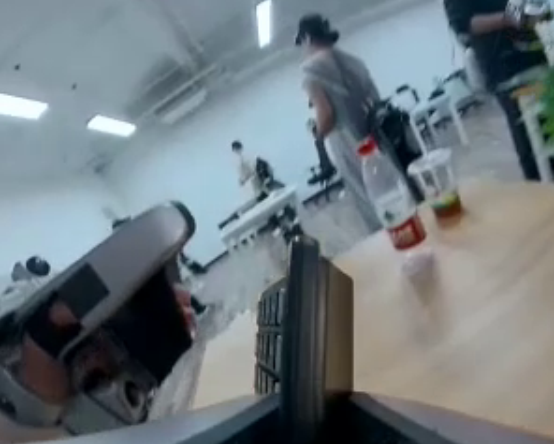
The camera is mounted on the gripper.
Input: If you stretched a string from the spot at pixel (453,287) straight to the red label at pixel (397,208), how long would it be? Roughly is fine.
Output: ~15 centimetres.
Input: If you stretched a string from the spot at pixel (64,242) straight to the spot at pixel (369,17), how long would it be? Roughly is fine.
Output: ~717 centimetres.
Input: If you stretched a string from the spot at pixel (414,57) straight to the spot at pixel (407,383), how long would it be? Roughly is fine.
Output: ~689 centimetres.
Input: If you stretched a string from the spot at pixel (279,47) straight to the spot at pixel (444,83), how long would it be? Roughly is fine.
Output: ~361 centimetres.
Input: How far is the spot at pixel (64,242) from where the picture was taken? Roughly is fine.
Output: ~418 centimetres.
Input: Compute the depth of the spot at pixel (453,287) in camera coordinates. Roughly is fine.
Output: ~36 centimetres.
